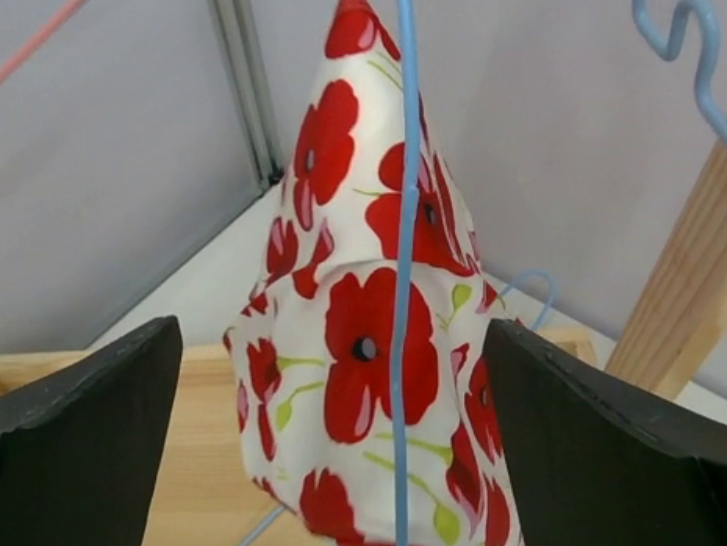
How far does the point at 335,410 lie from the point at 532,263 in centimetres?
42.0

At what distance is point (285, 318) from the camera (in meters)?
0.24

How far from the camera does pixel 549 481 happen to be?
0.12 m

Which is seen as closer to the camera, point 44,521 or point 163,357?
point 44,521

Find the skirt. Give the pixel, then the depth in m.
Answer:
[363, 352], 0.215 m

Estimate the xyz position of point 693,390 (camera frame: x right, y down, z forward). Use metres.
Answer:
(0.298, 0.107, 0.561)

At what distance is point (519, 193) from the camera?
0.55m

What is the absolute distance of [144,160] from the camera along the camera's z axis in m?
0.64

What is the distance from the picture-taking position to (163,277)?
2.372 ft

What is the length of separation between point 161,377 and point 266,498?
422mm

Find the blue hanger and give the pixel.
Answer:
[404, 258]

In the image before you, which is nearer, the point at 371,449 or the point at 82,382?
the point at 82,382

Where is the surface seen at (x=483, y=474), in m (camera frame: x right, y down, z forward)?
(0.044, 0.074, 0.222)

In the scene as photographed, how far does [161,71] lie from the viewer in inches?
23.77

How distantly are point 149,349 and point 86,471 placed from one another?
0.03 meters

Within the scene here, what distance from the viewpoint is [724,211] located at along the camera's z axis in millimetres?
260

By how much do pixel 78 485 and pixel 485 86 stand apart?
472 mm

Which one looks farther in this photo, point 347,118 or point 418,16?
point 418,16

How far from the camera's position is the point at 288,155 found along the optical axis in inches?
29.92
